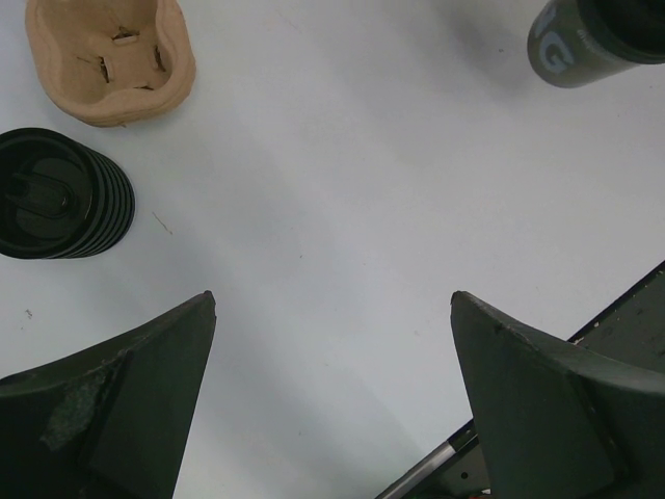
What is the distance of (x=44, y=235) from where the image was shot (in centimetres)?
29.2

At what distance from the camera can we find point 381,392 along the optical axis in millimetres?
369

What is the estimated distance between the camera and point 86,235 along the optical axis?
28.3 centimetres

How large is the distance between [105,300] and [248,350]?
0.132 m

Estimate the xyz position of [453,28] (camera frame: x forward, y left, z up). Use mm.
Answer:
(361, -105, 201)

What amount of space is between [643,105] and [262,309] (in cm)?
39.6

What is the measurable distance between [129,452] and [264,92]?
324 mm

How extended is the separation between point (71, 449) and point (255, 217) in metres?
0.297

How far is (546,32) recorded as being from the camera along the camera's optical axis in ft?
0.885

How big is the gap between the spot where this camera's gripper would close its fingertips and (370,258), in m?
0.218

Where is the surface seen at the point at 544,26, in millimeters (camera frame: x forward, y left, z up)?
(270, -140, 152)

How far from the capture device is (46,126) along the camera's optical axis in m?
0.344

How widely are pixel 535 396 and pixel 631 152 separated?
15.27 inches

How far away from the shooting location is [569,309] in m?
0.375

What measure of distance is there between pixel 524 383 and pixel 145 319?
0.339 m

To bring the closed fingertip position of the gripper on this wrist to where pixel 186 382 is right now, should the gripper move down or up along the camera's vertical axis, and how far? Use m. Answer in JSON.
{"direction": "down", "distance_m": 0.021}

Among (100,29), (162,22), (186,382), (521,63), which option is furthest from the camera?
(521,63)

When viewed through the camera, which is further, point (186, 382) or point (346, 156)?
point (346, 156)

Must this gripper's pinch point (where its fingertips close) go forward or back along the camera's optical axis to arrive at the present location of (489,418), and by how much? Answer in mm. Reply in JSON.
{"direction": "back", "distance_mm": 37}

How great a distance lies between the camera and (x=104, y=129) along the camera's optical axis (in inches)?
13.66

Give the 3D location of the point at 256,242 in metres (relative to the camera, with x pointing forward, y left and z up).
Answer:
(0.358, 0.071, 0.009)

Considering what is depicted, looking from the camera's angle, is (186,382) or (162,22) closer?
(186,382)

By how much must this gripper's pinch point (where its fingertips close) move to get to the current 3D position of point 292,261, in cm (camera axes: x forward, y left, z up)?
(21.1, 3.7, 1.0)

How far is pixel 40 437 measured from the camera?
6.2 cm

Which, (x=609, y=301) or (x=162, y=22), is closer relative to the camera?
(x=162, y=22)

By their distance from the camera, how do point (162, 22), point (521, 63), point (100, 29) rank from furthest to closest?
point (521, 63)
point (100, 29)
point (162, 22)

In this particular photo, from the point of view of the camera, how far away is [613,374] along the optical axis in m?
0.074
